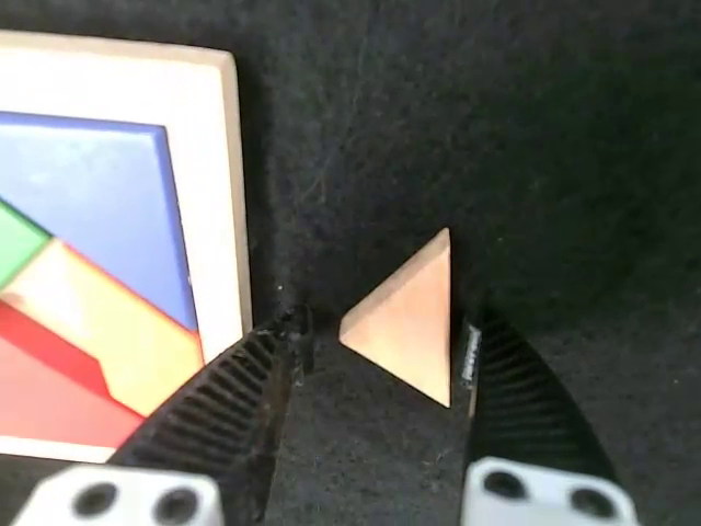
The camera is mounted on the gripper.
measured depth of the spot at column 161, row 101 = 8.0 centimetres
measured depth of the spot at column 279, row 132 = 9.3 centimetres
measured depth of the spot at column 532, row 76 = 8.4 centimetres
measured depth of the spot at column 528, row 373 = 10.0 centimetres
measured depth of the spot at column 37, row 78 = 8.0 centimetres
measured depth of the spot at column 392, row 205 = 10.1 centimetres
